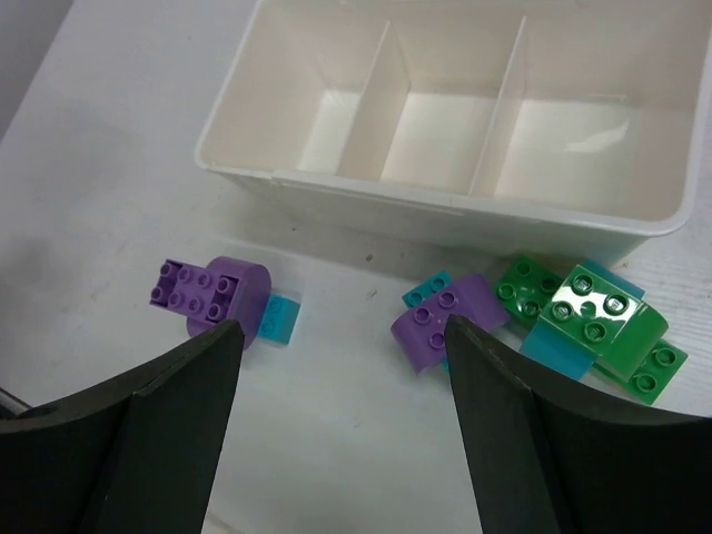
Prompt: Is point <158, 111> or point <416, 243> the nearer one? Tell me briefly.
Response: Pretty sure it's point <416, 243>.

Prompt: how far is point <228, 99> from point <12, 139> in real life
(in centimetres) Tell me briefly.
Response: I get 42.1 centimetres.

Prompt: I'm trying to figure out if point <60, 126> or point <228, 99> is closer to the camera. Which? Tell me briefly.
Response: Pretty sure it's point <228, 99>.

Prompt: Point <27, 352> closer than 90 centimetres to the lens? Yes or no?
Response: yes

